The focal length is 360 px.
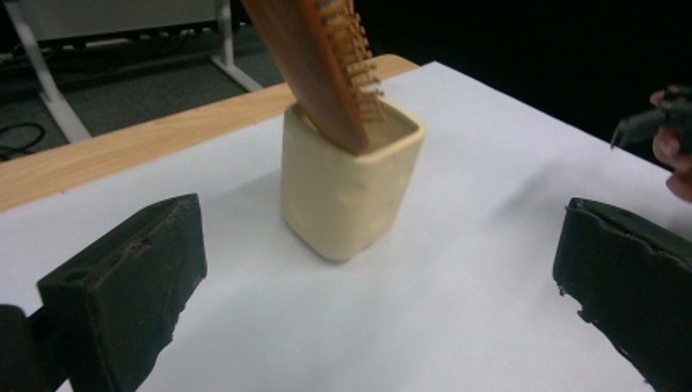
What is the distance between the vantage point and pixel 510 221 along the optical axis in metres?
0.365

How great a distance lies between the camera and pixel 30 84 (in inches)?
58.66

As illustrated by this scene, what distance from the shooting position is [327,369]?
9.13 inches

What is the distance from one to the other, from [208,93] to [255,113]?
1.309 metres

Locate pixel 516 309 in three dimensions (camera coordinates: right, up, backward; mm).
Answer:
(140, -93, -289)

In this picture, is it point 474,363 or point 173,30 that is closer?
point 474,363

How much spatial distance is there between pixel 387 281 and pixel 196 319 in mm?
145

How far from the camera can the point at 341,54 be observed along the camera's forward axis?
16.5cm

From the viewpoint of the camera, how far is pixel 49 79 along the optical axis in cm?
132.1

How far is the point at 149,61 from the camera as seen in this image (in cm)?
175.9

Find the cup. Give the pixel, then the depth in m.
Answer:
(346, 191), 0.235 m

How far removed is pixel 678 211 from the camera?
1.385 ft

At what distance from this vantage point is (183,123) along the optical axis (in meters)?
0.435

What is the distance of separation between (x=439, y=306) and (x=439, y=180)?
160 millimetres

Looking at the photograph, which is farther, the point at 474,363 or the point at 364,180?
the point at 474,363

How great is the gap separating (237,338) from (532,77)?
1.136 metres

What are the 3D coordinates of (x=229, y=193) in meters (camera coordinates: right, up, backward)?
(-0.110, 0.003, -0.335)

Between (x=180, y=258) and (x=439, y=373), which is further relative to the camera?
(x=439, y=373)
